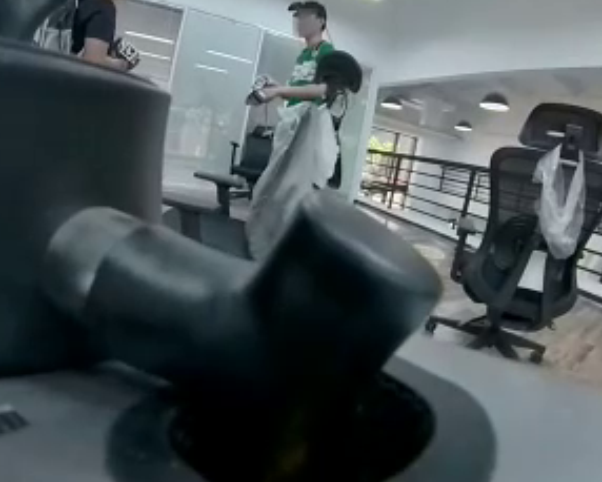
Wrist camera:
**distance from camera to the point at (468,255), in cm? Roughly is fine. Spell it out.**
one hundred fifty centimetres

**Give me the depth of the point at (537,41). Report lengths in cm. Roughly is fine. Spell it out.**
two hundred fifty-nine centimetres

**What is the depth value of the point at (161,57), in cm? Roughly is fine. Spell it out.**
three hundred sixty-nine centimetres

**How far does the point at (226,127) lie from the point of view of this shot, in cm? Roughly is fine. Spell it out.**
four hundred thirty-two centimetres

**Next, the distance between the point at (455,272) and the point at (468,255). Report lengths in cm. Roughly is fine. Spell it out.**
twelve centimetres

